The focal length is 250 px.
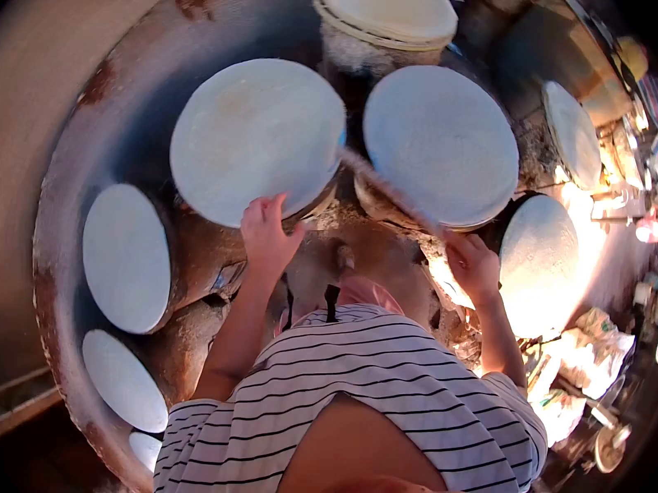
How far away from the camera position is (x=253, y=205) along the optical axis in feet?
1.274

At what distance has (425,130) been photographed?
451 mm

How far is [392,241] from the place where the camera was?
1307 millimetres

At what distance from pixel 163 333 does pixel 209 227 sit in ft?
1.202

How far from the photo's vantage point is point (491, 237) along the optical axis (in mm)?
550

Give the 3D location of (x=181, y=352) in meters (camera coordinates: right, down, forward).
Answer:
(-0.456, 0.339, 0.646)

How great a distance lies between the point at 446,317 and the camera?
43.75 inches

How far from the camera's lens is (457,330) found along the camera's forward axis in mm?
993

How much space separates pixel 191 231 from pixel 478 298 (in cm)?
64.0

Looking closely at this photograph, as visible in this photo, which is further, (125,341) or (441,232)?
(125,341)

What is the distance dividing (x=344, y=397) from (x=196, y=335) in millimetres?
757

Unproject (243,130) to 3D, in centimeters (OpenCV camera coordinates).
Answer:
(-16.5, -23.0, 44.0)

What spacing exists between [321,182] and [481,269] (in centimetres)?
31.6

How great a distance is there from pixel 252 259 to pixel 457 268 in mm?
337

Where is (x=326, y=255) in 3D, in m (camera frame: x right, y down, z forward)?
(-0.013, 0.045, 1.270)

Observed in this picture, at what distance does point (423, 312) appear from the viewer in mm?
1309

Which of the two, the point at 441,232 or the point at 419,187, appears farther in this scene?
the point at 419,187

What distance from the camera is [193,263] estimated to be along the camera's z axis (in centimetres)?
56.4

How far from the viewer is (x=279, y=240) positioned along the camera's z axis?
1.287ft

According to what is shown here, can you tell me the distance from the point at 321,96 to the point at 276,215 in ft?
0.847

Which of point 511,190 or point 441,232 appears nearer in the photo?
point 441,232
